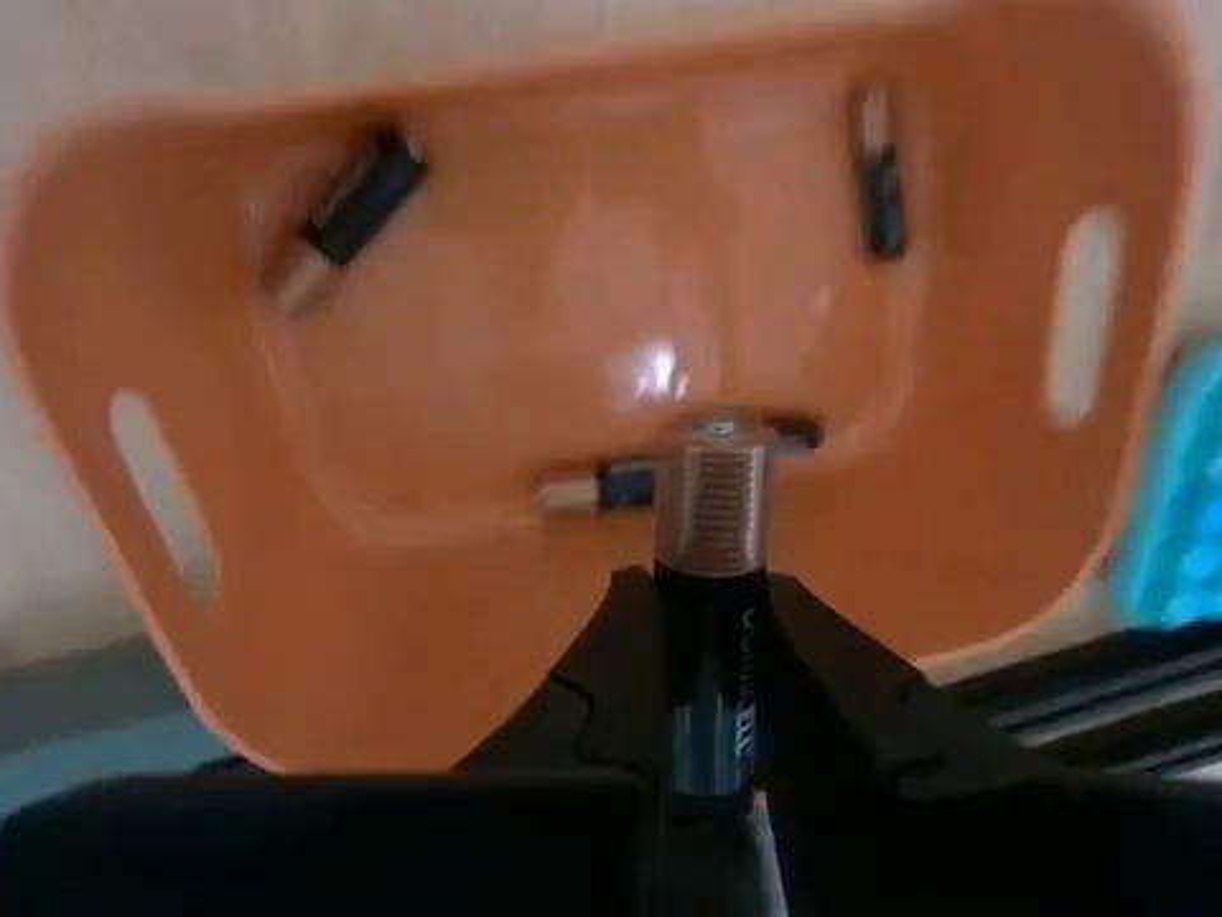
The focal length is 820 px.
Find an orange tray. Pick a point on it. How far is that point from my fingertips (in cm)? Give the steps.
Where the fingertips would meet: at (714, 604), depth ≈ 10.9 cm
Orange tray: at (617, 276), depth ≈ 21.5 cm
Forward = object depth - fingertip depth = 21.5 - 10.9 = 10.6 cm
Right of the fingertips ≈ -1.5 cm
Down from the fingertips ≈ -6.8 cm
Straight-line distance = √(forward² + right² + down²) = √(10.6² + (-1.5)² + (-6.8)²) = 12.7 cm
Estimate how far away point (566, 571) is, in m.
0.233
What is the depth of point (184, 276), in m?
0.180
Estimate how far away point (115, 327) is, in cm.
15.6
